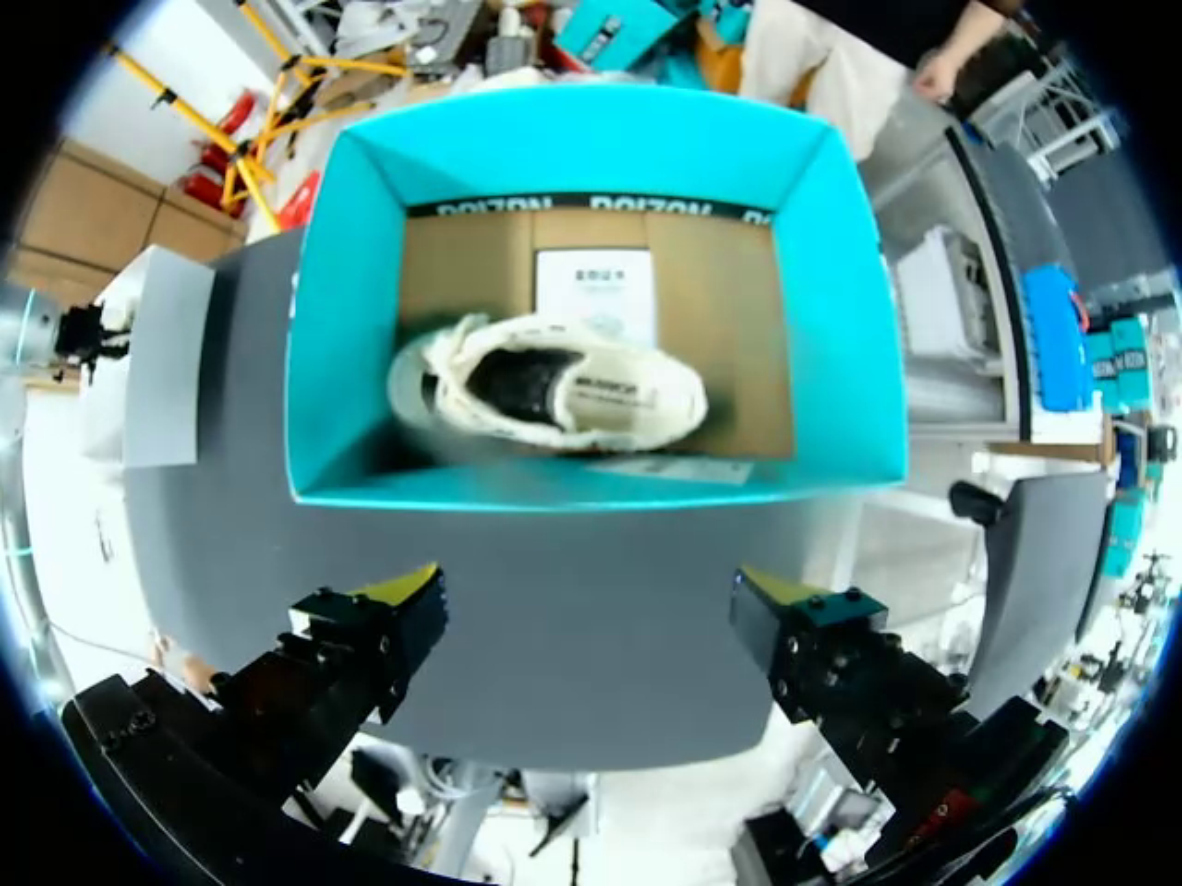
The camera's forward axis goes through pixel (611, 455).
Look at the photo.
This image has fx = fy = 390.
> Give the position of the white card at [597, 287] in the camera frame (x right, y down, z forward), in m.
(0.004, -0.140, 0.345)
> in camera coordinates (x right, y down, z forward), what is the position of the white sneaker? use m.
(-0.044, -0.042, 0.272)
